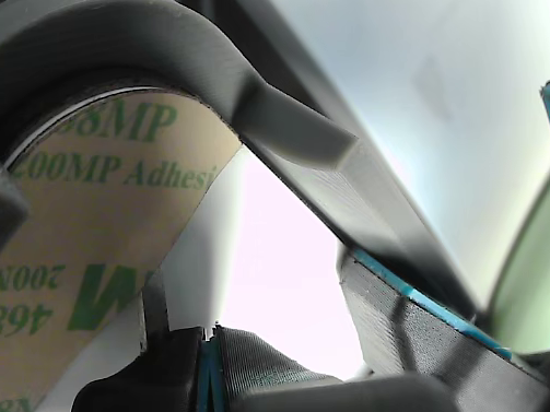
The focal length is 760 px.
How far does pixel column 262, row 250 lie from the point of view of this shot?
13.2 centimetres.
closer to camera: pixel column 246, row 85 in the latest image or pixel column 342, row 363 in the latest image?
Pixel column 246, row 85 in the latest image.
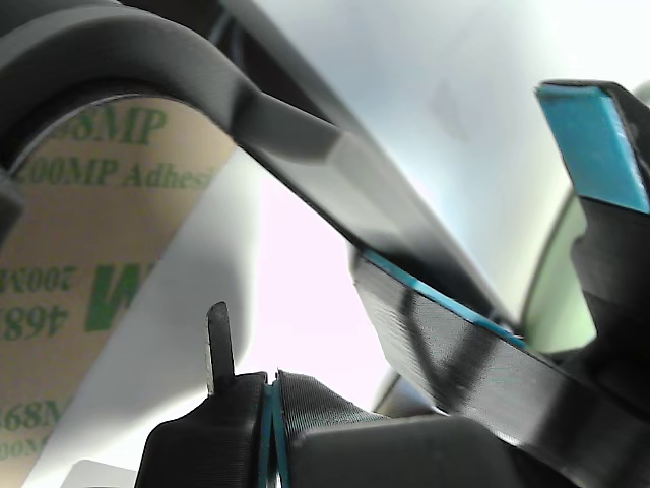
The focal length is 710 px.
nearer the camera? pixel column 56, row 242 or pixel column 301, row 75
Pixel column 56, row 242.
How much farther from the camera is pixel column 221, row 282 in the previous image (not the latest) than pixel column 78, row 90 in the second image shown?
3.9 centimetres.
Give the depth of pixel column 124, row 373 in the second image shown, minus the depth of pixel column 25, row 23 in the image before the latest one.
2.8 centimetres.
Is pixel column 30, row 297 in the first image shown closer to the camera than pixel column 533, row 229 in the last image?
Yes.
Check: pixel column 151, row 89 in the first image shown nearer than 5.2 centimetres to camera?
No.
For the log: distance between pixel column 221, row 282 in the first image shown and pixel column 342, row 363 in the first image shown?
6.0 centimetres.
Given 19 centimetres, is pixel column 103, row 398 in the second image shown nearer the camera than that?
Yes.
